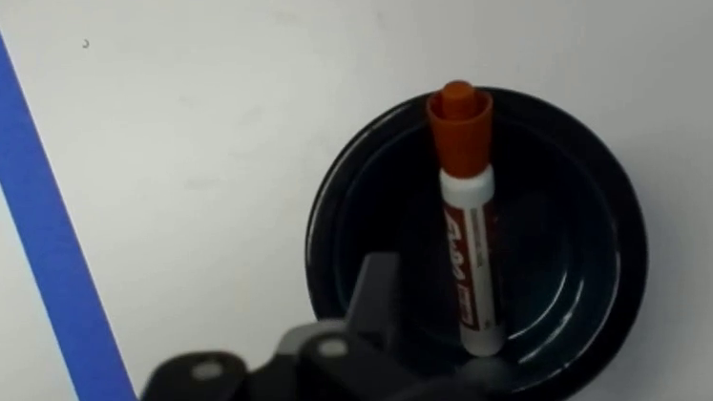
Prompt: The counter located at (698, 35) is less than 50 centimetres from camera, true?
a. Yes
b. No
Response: a. Yes

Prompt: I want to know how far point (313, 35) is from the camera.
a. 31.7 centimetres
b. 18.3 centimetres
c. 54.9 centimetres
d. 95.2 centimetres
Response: a. 31.7 centimetres

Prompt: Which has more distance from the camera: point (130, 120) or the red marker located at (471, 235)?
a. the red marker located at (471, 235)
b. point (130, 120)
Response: b. point (130, 120)

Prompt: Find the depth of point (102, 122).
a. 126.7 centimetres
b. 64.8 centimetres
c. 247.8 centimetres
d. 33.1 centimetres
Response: d. 33.1 centimetres

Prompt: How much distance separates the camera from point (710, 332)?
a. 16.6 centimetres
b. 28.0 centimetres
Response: b. 28.0 centimetres

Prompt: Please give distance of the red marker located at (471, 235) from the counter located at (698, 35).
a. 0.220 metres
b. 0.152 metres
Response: b. 0.152 metres

